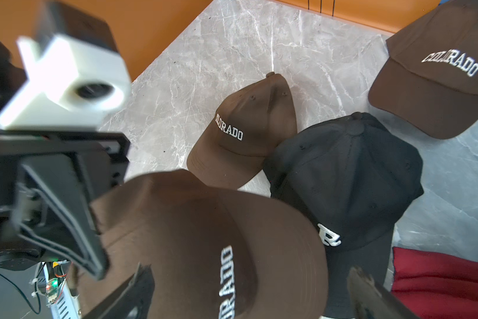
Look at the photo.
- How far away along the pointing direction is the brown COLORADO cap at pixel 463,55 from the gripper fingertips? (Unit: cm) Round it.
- About 26 cm.
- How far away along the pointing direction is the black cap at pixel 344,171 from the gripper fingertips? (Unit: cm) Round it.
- About 12 cm.
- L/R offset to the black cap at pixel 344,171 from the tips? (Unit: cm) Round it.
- Right by 10 cm.
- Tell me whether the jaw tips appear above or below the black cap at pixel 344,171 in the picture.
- Below.
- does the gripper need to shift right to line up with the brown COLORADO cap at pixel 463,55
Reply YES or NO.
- YES.
